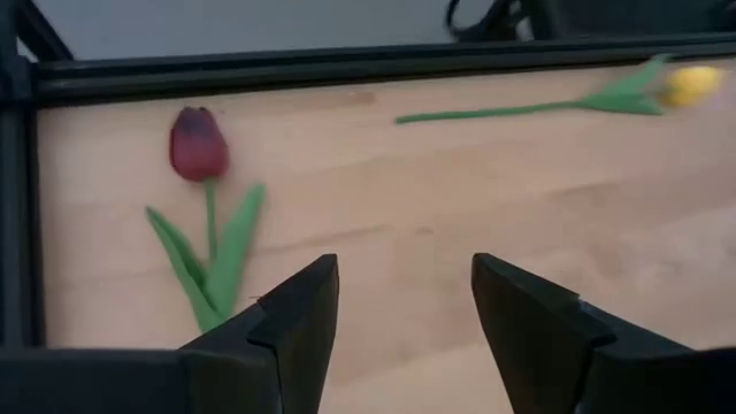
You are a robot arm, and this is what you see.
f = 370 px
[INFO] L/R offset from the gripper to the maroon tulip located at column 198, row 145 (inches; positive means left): +4.6
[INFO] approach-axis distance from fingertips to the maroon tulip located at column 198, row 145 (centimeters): 13.0
